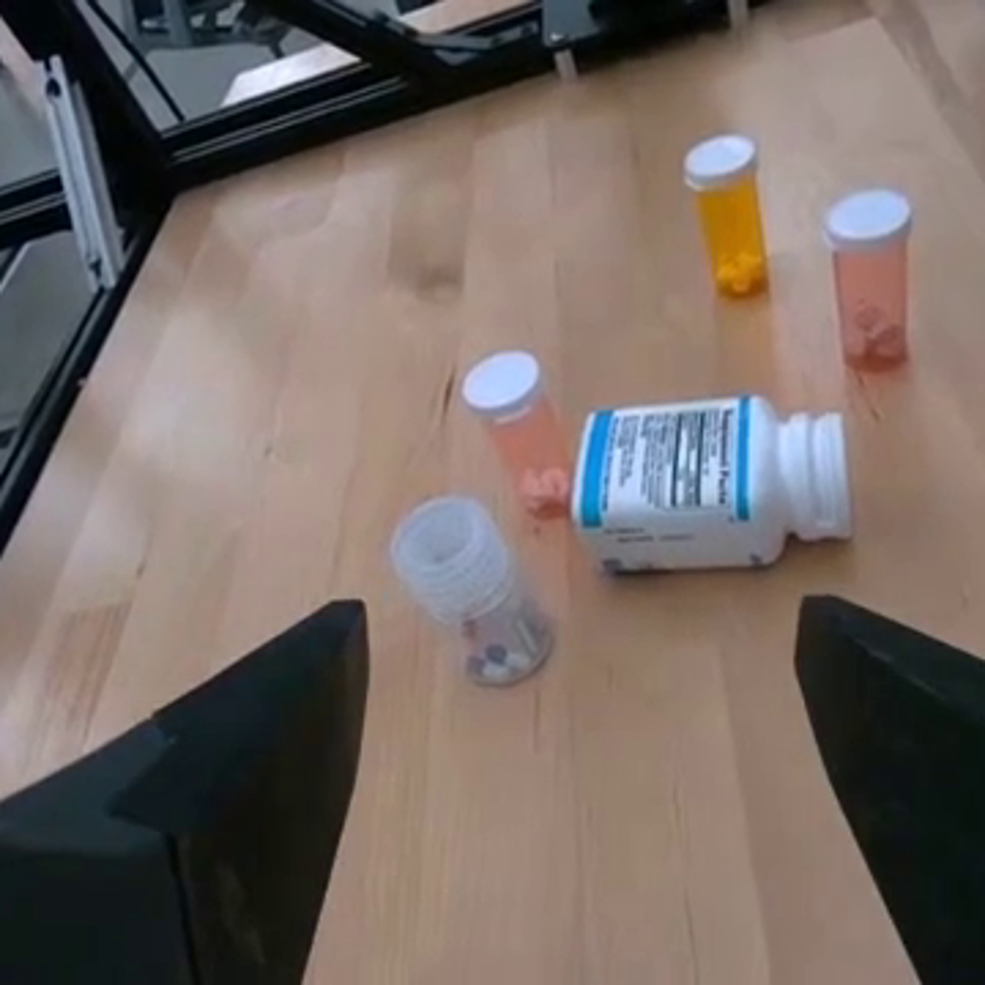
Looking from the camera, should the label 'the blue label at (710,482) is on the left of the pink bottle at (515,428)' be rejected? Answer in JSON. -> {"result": "yes"}
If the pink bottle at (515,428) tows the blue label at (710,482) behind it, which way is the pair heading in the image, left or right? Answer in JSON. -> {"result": "left"}
